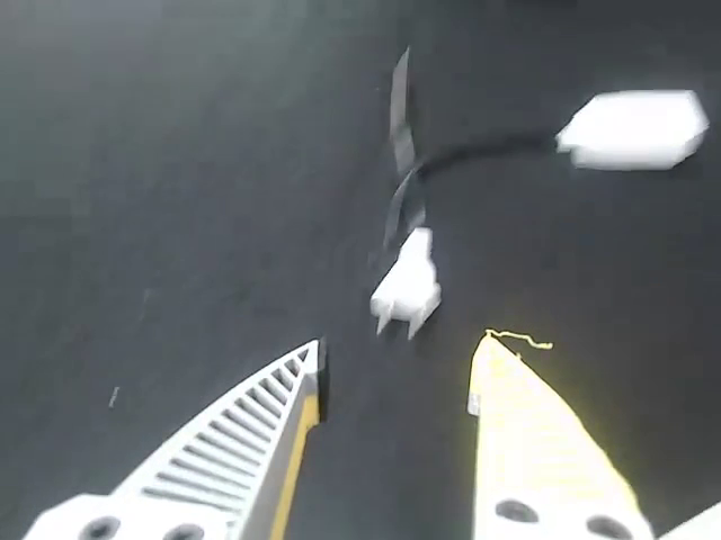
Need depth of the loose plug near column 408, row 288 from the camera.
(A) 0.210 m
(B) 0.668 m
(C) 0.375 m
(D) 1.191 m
A
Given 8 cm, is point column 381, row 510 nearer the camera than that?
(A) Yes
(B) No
B
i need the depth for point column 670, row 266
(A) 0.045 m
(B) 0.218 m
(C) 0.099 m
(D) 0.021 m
B
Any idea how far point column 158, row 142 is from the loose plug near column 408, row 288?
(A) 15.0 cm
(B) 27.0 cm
A
